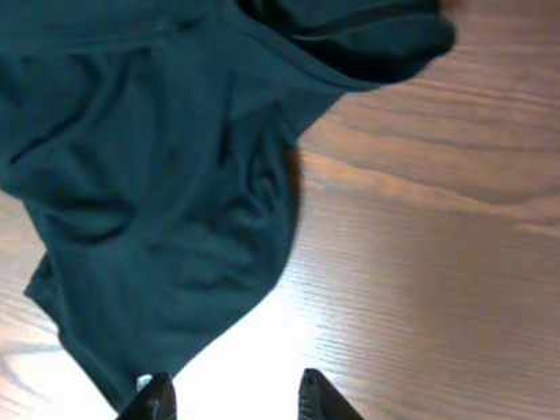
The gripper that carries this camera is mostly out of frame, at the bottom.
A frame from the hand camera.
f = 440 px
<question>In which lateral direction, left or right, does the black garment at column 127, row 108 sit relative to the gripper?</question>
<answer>left</answer>
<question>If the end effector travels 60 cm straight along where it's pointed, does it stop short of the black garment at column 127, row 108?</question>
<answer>nope</answer>
